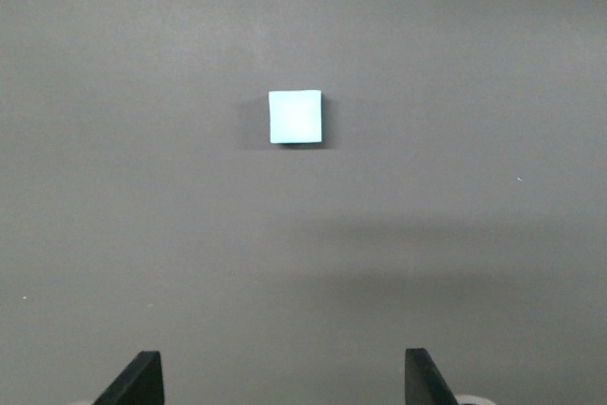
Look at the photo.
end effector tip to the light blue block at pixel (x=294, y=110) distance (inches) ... 14.6
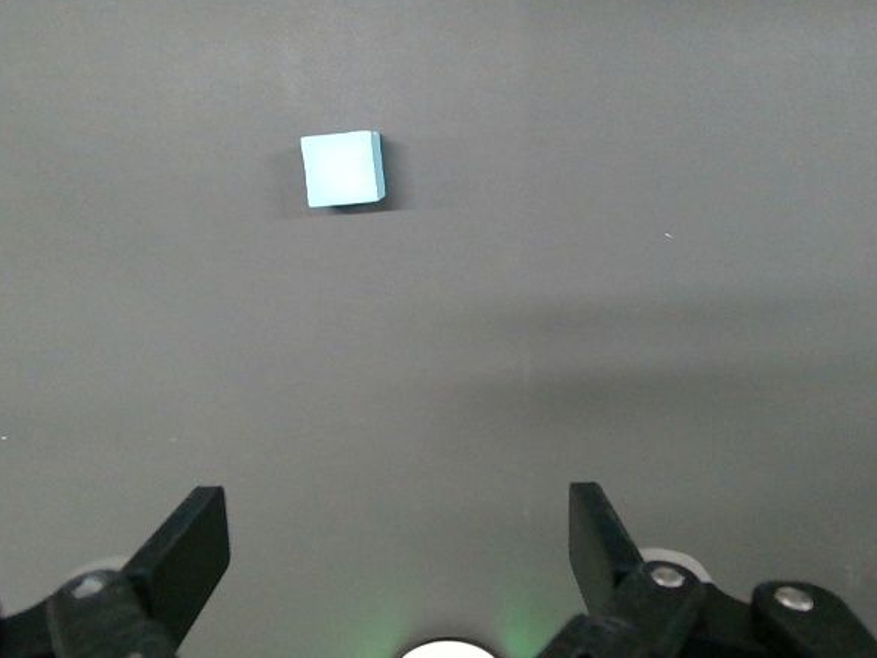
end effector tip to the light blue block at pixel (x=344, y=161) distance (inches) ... 15.2
